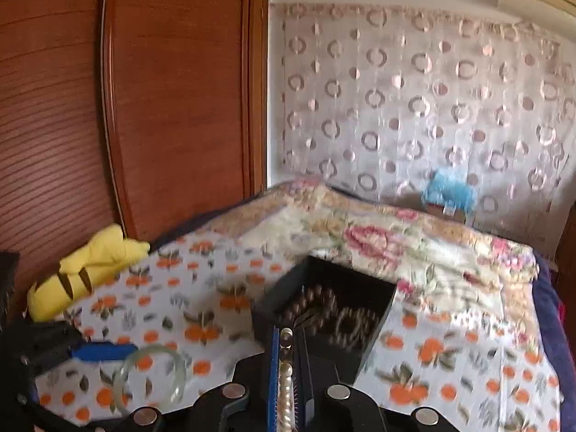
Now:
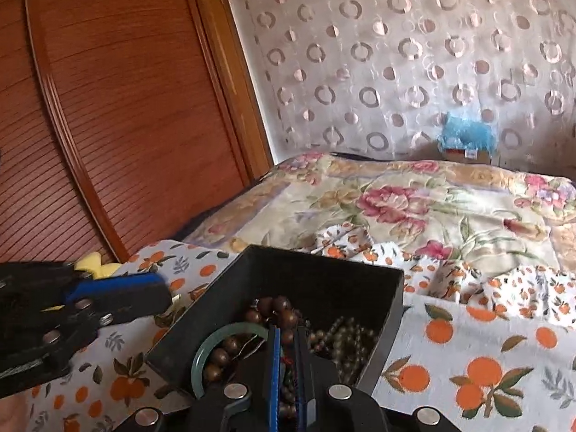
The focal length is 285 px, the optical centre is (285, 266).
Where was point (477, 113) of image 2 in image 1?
[464, 175]
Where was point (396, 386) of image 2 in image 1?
[385, 344]
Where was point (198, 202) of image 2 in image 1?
[204, 202]
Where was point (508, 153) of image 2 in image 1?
[483, 216]
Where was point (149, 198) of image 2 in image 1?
[165, 188]
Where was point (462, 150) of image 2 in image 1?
[442, 206]
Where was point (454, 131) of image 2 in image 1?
[439, 187]
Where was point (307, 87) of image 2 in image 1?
[316, 118]
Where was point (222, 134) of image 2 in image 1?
[237, 146]
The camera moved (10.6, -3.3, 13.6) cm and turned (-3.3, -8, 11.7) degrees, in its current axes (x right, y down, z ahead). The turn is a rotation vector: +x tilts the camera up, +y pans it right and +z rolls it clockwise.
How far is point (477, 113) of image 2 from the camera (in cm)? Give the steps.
Match in image 1: (464, 175)
Lens distortion: too large to triangulate
Depth by eye ~ 127.0 cm
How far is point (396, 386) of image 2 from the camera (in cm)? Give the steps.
Match in image 1: (385, 344)
Lens distortion: too large to triangulate
Depth by eye ~ 16.6 cm
